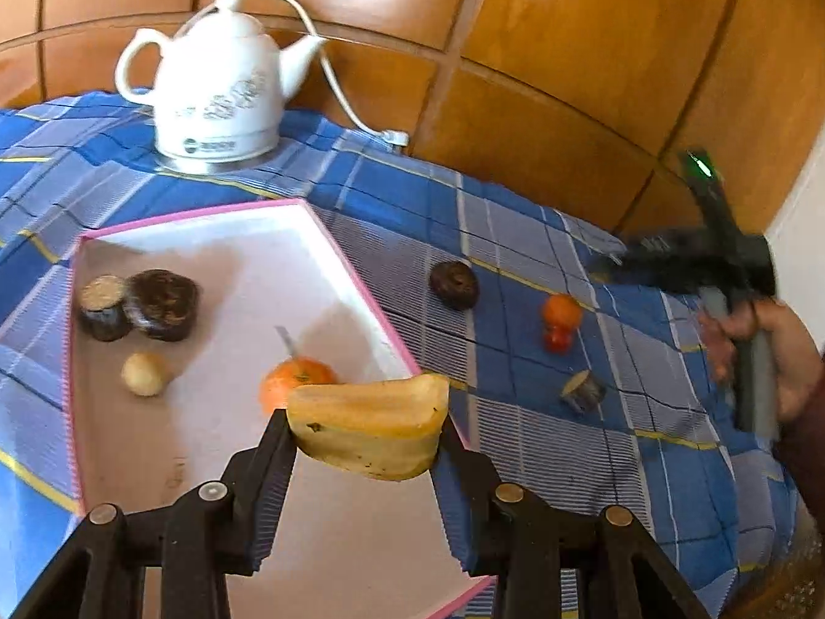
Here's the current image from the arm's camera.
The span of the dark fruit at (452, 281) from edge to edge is 4.6 cm.
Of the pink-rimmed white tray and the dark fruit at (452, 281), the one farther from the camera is the dark fruit.
